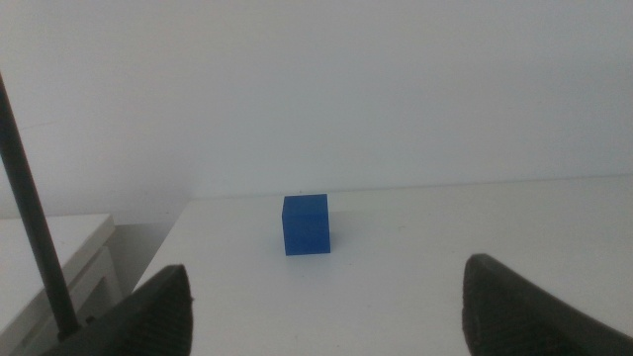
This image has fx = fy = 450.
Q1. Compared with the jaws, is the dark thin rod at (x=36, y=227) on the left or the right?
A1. left

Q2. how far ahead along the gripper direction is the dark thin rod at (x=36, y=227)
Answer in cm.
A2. 26.2cm

